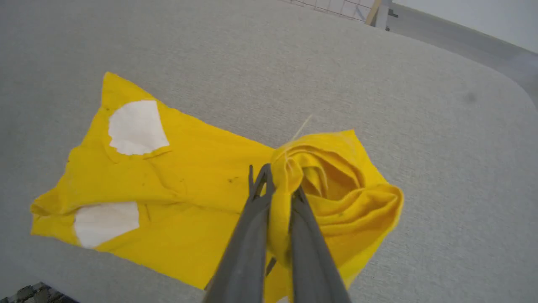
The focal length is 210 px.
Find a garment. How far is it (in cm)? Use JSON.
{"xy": [144, 202], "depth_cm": 20.5}
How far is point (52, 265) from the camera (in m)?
0.197
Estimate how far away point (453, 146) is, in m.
0.248
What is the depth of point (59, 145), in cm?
23.0
